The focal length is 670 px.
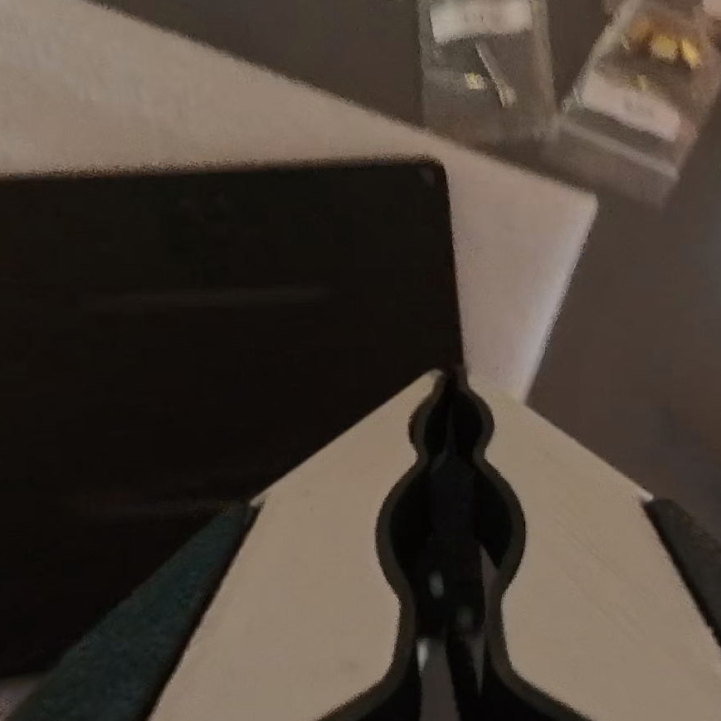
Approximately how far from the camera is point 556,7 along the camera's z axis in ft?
0.708

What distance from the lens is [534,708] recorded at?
6.2 cm

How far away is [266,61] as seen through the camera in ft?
0.720

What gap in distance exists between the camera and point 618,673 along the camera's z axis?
0.064 metres

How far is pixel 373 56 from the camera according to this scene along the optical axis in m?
0.217

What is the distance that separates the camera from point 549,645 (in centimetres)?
6.8

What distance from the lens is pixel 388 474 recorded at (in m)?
0.100

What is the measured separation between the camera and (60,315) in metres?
0.192

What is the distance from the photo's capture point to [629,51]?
0.682 ft
